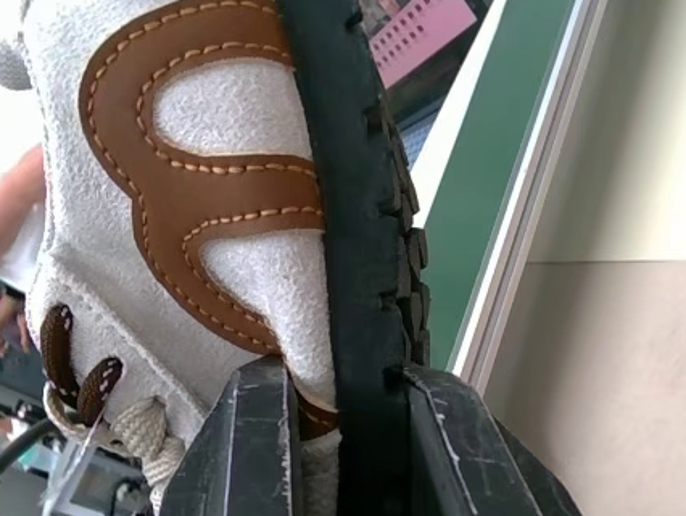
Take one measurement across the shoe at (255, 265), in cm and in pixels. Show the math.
Physical size: about 6.5 cm
Opposite edges: (28, 296), (419, 243)
Size in the image = sqrt((419 - 28)^2 + (296 - 243)^2) = 395 px
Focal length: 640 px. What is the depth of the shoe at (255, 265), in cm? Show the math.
Depth = focal length * physical size / size in the image = 640 * 6.5 / 395 = 10.5 cm
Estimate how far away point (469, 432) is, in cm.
7.7
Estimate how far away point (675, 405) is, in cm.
27.7
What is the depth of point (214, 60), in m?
0.092
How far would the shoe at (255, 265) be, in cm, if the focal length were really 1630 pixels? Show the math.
Depth = focal length * physical size / size in the image = 1630 * 6.5 / 395 = 26.8 cm
